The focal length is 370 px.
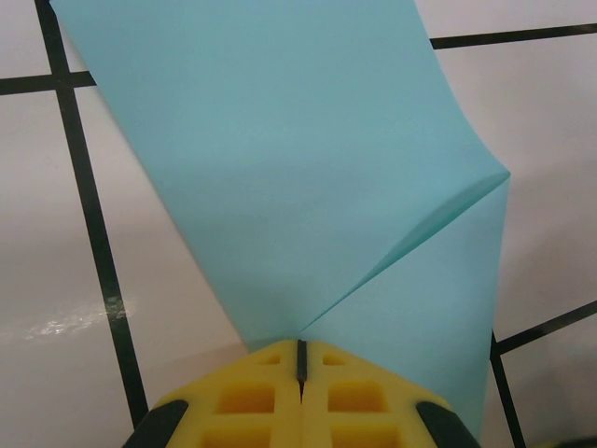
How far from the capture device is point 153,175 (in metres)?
0.093

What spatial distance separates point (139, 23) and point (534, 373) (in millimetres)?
156

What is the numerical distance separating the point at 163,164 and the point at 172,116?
1.3 cm

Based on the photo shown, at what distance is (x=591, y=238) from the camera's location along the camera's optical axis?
13.1cm

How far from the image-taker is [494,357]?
0.373 feet

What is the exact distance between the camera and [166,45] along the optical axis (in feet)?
0.319

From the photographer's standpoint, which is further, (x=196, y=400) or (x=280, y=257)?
(x=280, y=257)

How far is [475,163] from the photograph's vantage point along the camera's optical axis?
120 mm

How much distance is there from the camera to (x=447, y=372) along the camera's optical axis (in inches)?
4.27

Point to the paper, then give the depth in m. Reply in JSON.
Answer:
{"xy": [298, 168], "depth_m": 0.103}

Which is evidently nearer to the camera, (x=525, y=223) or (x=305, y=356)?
(x=305, y=356)

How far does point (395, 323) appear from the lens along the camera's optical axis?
106mm

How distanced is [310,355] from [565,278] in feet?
0.328

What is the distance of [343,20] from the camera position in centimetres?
11.3

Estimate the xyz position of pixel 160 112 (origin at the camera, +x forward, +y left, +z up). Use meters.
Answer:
(0.095, 0.035, 0.029)

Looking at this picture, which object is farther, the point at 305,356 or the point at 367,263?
the point at 367,263

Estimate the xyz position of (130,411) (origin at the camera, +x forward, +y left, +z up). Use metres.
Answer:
(0.085, 0.039, -0.043)

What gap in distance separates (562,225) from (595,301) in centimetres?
2.9
